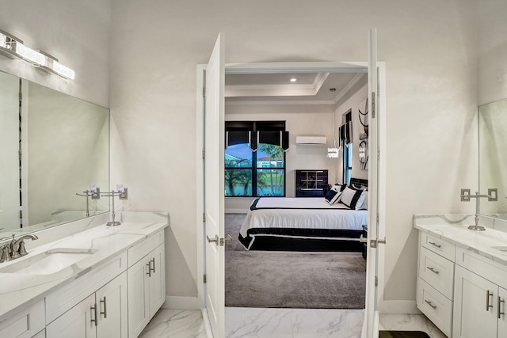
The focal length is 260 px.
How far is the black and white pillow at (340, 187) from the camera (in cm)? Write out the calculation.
Endpoints: (331, 187), (345, 187)
Actual size: about 29.1 cm
Size in the image = 345 - 331 = 14 px
Depth = focal length * actual size / size in the image = 260 * 29.1 / 14 = 540.4 cm
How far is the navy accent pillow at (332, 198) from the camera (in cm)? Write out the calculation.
Endpoints: (335, 190), (329, 204)
Actual size: about 30.6 cm
Size in the image = sqrt((335 - 329)^2 + (204 - 190)^2) = 15 px
Depth = focal length * actual size / size in the image = 260 * 30.6 / 15 = 530.4 cm
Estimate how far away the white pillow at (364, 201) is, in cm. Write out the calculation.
Endpoints: (365, 190), (363, 209)
Actual size: about 31.5 cm
Size in the image = sqrt((365 - 363)^2 + (209 - 190)^2) = 19 px
Depth = focal length * actual size / size in the image = 260 * 31.5 / 19 = 431.1 cm
